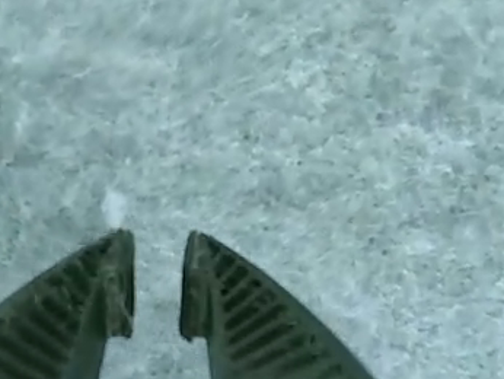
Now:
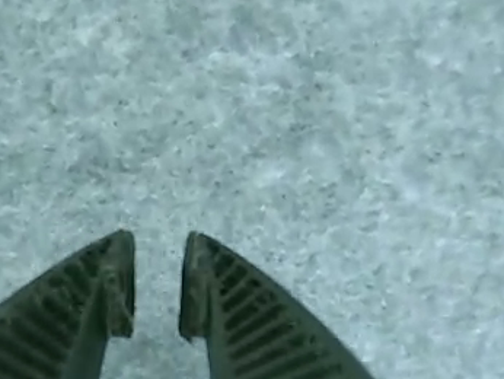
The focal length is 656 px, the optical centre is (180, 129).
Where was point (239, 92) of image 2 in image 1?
[415, 164]
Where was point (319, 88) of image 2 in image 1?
[487, 179]
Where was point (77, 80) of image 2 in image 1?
[276, 116]
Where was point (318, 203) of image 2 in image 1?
[454, 280]
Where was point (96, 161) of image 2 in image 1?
[271, 190]
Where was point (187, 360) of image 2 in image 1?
out of view
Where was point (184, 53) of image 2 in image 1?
[377, 117]
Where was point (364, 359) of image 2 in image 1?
out of view
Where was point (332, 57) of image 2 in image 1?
out of view
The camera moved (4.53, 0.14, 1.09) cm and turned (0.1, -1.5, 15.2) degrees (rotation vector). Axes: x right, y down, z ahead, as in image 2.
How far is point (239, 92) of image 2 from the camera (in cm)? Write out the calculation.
In image 1: (415, 164)
Lens distortion: small
With the camera's turn undone = (415, 164) rotated by (-0.1, 1.5, -15.2) degrees = (436, 100)
Parallax in x = 436 - 239 = 197 px
Pixels from centre = 436 - 180 = 256 px
Depth = (focal length · move right - pixels from centre · move ahead) / parallax = (656 · 4.53 - 256 · 1.09) / 197 = (2971.68 - 279.04) / 197 = 2692.64 / 197 = 13.7 cm
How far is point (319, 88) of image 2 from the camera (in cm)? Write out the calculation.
In image 1: (487, 179)
Lens distortion: small
With the camera's turn undone = (487, 179) rotated by (-0.1, 1.5, -15.2) degrees = (511, 95)
Parallax in x = 511 - 319 = 192 px
Pixels from centre = 511 - 180 = 331 px
Depth = (focal length · move right - pixels from centre · move ahead) / parallax = (656 · 4.53 - 331 · 1.09) / 192 = (2971.68 - 360.79) / 192 = 2610.89 / 192 = 13.6 cm
